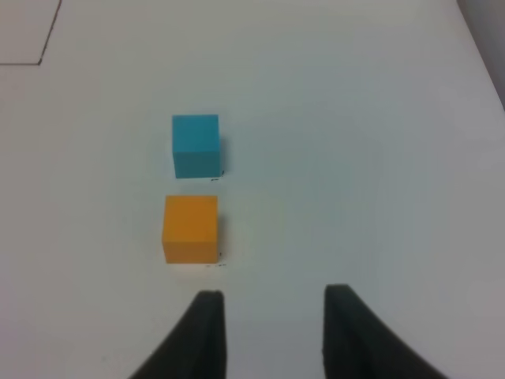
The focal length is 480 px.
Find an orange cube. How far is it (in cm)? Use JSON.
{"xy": [190, 229], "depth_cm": 36.1}
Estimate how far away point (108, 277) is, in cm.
37.8
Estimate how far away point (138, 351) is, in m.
0.348
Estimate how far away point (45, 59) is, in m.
0.513
